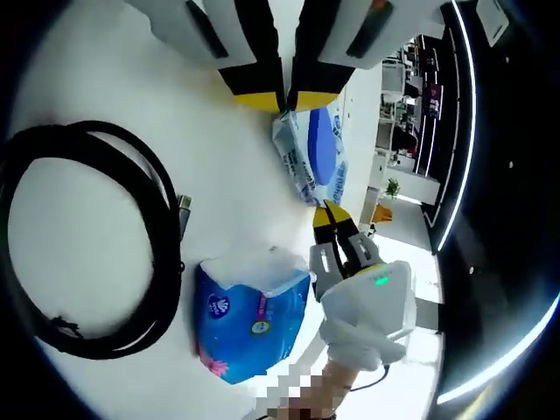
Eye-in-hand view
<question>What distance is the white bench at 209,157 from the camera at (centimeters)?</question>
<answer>10.4 centimeters.</answer>
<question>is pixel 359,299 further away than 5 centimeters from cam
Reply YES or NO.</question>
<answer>YES.</answer>
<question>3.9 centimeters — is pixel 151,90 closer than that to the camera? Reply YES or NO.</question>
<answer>NO.</answer>
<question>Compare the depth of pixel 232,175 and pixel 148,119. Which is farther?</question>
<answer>Pixel 232,175.</answer>
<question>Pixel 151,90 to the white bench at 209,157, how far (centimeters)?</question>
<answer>5.4 centimeters.</answer>
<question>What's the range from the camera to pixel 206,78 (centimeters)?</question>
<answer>8.3 centimeters.</answer>
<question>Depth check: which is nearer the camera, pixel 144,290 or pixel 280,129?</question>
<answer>Pixel 144,290.</answer>
